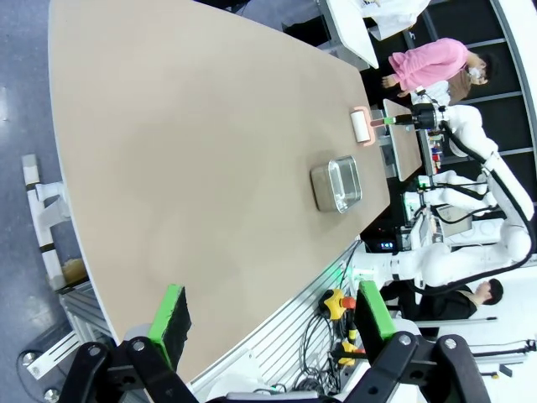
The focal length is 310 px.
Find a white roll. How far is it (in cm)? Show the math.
Position in the image: (361, 126)
Edges: (357, 110), (364, 141)
Apparent size = √((364 − 357)² + (141 − 110)²) = 32 px
Real size ≈ 10.7 cm
Distance from the camera = focal length × real size / apparent size = 310 × 10.7 / 32 = 103.7 cm
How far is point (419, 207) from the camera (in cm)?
207.4
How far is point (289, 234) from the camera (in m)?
0.605
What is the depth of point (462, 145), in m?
0.826
